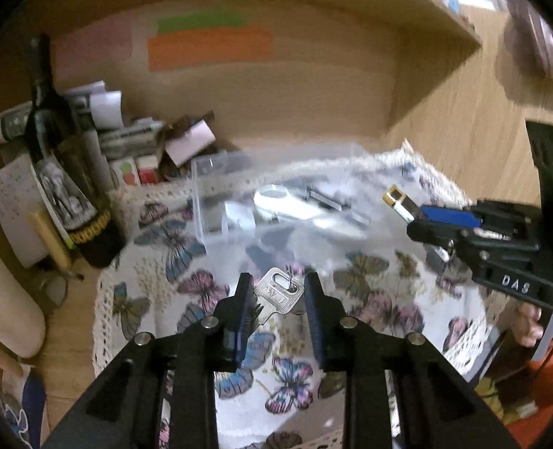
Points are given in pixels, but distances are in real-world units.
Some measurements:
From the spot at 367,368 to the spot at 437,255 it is 28.7 cm.
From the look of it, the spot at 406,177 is 42.7 cm from the camera.
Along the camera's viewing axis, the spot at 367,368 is 5.3 cm out.
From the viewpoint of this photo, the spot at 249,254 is 19.8 cm away.
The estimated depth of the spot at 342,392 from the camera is 14.1 cm.
